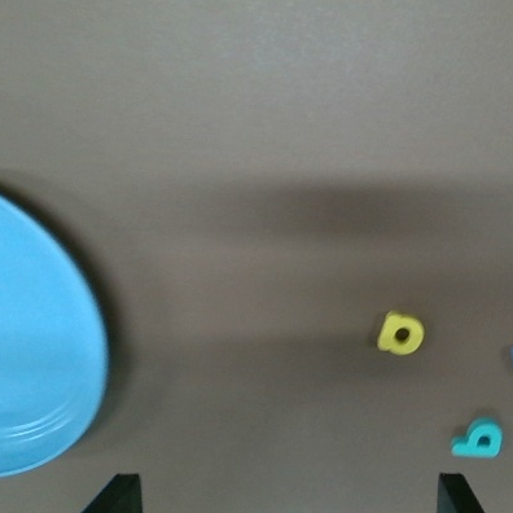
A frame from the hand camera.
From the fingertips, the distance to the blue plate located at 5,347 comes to 23.7 centimeters.
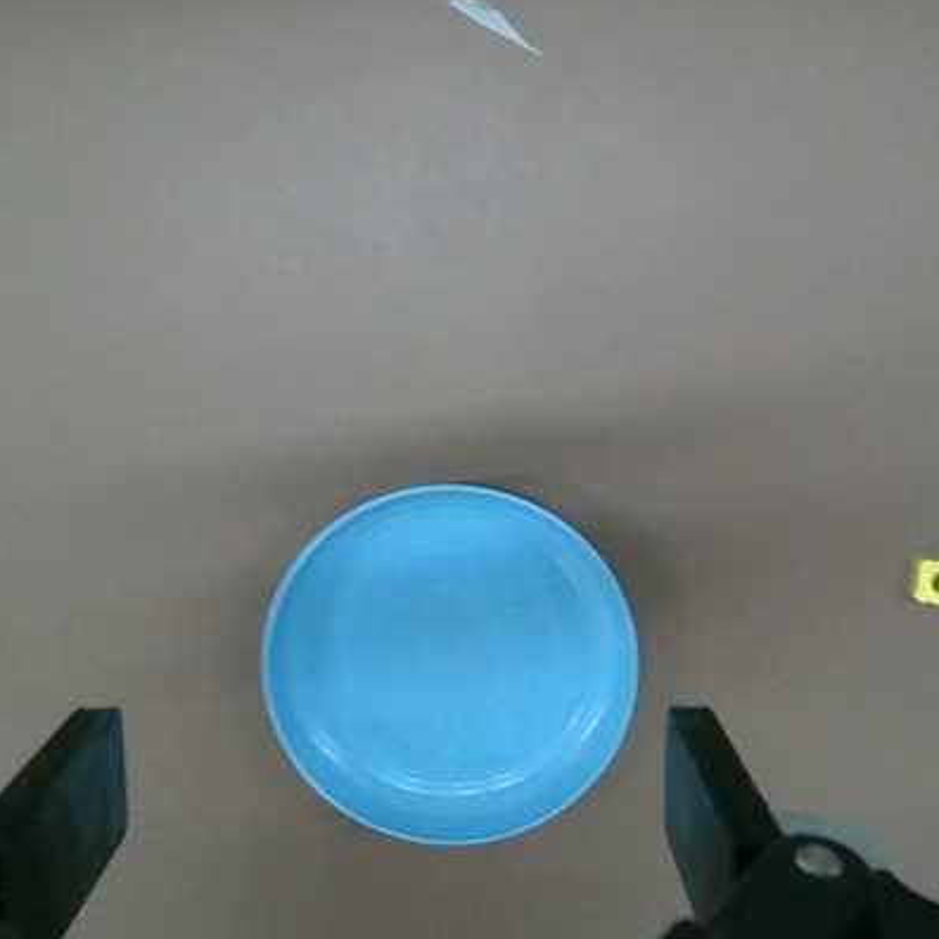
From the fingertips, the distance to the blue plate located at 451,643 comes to 34.6 centimeters.
